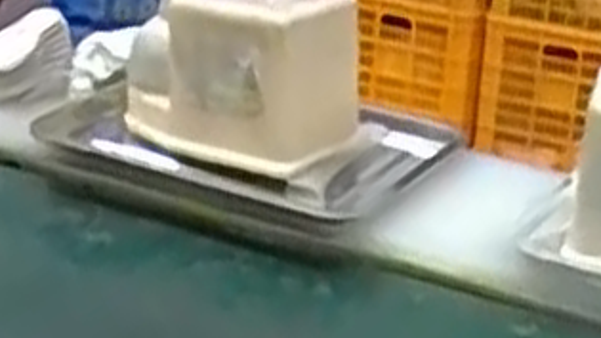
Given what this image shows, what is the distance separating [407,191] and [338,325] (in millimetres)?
213

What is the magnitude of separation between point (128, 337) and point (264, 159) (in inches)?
10.80

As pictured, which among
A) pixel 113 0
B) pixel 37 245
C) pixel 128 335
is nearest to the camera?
pixel 128 335

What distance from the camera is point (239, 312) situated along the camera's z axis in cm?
126.5

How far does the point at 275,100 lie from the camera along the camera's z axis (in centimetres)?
136.1

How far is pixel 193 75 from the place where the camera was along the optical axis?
1417mm

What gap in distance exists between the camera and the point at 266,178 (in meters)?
1.400

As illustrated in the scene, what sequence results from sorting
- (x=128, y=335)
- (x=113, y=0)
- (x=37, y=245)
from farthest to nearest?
(x=113, y=0) > (x=37, y=245) > (x=128, y=335)

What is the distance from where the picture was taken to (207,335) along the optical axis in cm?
121.1

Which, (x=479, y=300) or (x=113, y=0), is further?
(x=113, y=0)

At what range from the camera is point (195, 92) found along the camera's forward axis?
4.638 feet

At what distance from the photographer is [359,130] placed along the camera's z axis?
1.481m

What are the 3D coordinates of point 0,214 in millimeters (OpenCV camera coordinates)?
(-295, 45, 1402)

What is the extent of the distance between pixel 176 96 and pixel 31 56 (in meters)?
0.225

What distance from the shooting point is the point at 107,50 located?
162.0 centimetres

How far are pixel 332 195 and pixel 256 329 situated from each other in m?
0.214

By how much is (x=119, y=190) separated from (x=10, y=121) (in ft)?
0.690

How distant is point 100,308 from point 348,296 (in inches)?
8.90

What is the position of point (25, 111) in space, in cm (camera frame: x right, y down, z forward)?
(-30.7, -6.4, 159.2)

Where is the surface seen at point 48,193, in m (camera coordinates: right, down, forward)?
(-0.266, 0.026, 1.503)

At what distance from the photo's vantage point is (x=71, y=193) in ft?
4.828

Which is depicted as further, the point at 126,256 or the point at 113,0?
the point at 113,0
